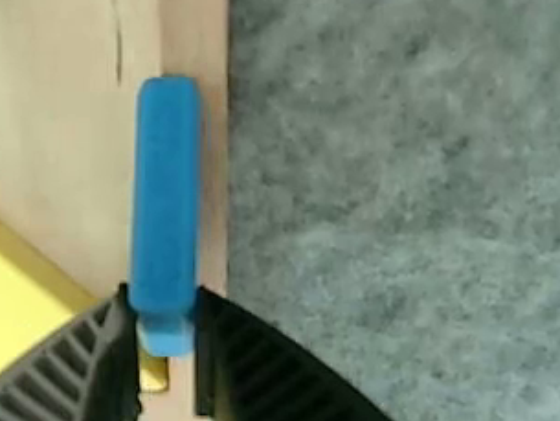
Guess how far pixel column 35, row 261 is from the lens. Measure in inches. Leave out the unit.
5
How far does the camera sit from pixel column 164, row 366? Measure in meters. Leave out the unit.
0.15
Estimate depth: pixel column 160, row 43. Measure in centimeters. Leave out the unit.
13
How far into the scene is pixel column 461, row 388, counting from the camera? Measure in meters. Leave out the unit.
0.16
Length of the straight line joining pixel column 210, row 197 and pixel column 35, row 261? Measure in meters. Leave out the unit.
0.03
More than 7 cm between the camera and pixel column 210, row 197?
Yep
